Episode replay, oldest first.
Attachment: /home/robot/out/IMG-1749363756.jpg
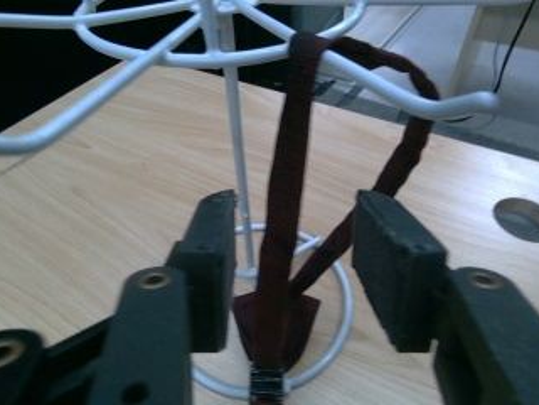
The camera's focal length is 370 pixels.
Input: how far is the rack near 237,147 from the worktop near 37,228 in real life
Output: approximately 0.252 m
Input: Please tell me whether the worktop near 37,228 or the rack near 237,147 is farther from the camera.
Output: the worktop
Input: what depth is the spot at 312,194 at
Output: approximately 0.341 m
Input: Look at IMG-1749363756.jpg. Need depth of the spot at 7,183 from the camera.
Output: approximately 0.375 m
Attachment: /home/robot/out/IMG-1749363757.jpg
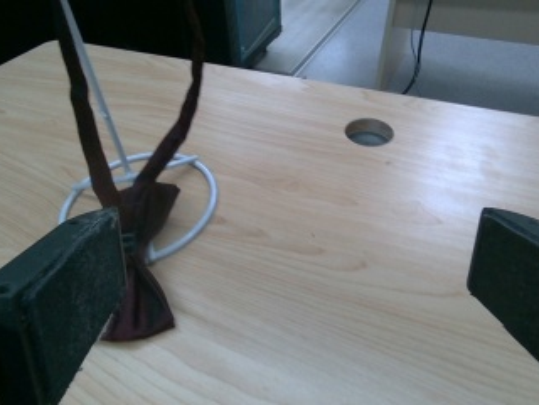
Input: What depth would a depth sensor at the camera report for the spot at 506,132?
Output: approximately 0.366 m
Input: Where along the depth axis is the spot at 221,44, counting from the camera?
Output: approximately 1.687 m
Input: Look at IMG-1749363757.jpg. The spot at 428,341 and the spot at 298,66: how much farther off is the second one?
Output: approximately 1.757 m
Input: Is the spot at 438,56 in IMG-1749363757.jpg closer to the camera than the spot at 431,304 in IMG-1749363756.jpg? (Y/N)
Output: N
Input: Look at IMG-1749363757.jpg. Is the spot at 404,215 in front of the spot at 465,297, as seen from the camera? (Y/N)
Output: N
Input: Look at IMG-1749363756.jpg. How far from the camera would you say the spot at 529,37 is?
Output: approximately 1.166 m
